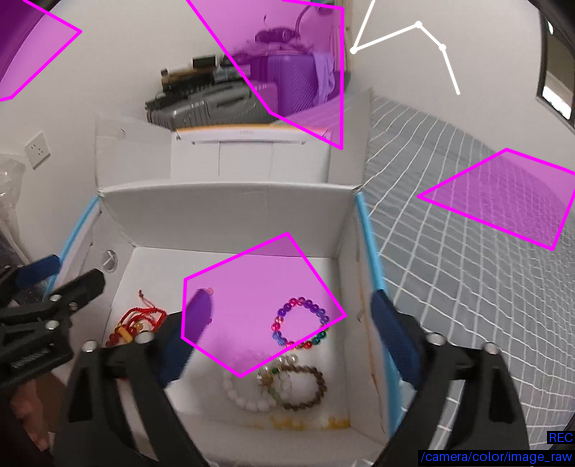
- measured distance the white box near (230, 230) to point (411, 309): 26 cm
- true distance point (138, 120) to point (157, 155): 9 cm
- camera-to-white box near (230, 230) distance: 27 cm
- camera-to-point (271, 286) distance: 27 cm
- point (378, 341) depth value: 13 cm
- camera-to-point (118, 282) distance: 25 cm
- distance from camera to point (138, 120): 28 cm
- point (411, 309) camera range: 25 cm
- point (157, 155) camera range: 36 cm
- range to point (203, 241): 28 cm
